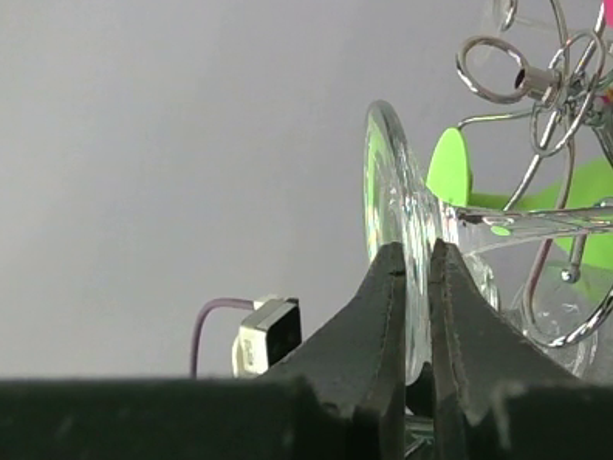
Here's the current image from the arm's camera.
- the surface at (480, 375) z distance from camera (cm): 7.6
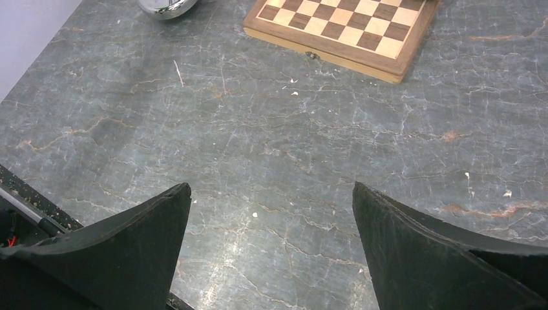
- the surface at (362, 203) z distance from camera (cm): 13.3
